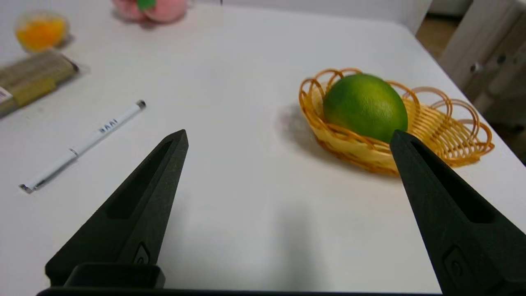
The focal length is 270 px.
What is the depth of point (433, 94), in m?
0.384
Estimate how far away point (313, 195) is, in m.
0.252
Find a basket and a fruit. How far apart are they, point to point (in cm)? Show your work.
Basket: at (448, 127), depth ≈ 24.8 cm
Fruit: at (365, 105), depth ≈ 23.3 cm
Gap in the image plane ≈ 8.6 cm
Depth gap = 24.8 - 23.3 = 1.5 cm
Straight-line distance = √(gap in the image plane² + depth gap²) = √(8.6² + 1.5²) = 8.7 cm
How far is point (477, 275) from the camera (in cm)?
6.5
